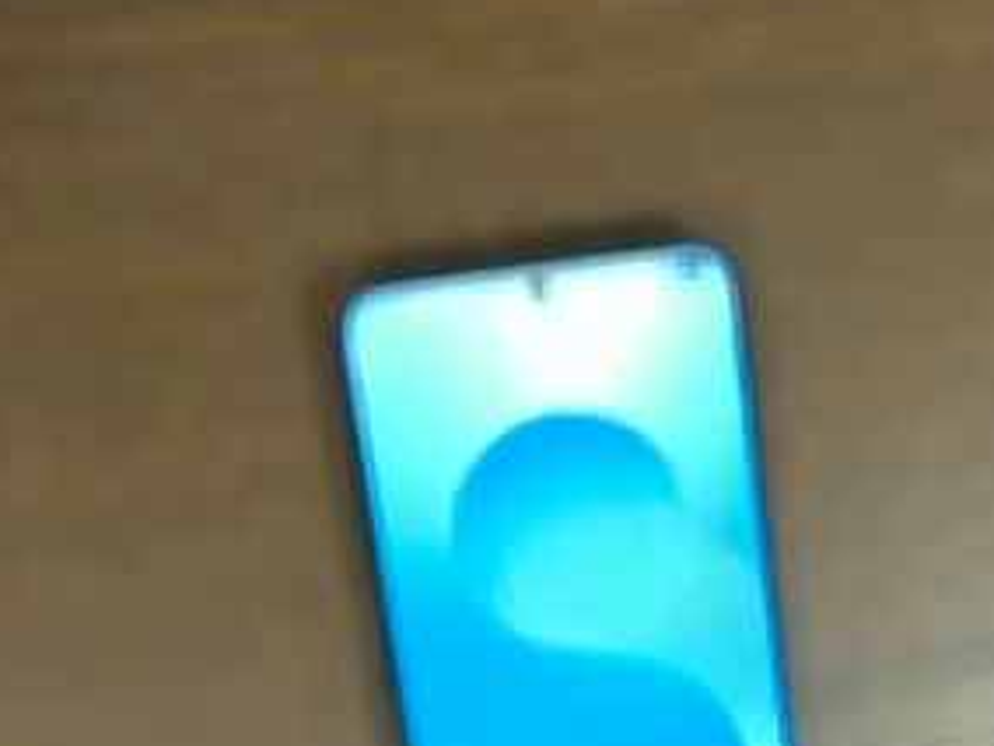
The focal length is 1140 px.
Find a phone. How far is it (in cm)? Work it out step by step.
Location: (547, 373)
Edge pixels: (396, 687), (778, 635)
Span in pixels = sqrt((778 - 396)**2 + (687 - 635)**2) = 386 px
Physical span ~ 7.4 cm
Depth = focal length * physical span / span in pixels = 1140 * 7.4 / 386 = 21.9 cm
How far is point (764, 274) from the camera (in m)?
0.224
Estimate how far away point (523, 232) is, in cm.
21.6
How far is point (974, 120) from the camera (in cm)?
22.7
